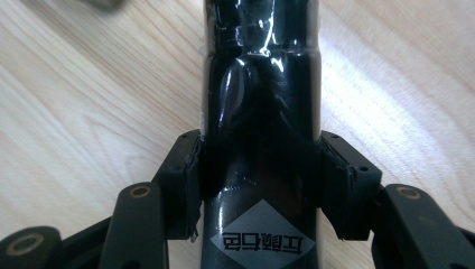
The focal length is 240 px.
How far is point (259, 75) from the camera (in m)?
0.072
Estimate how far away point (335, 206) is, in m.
0.077
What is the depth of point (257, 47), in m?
0.072
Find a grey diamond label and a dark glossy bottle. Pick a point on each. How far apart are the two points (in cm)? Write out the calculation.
Grey diamond label: at (261, 241), depth ≈ 7.7 cm
Dark glossy bottle: at (261, 187), depth ≈ 7.5 cm
Offset across the image ≈ 1.8 cm
Depth offset = 7.7 - 7.5 = 0.2 cm
Total distance = sqrt(offset across the image^2 + depth offset^2) = sqrt(1.8^2 + 0.2^2) = 1.8 cm
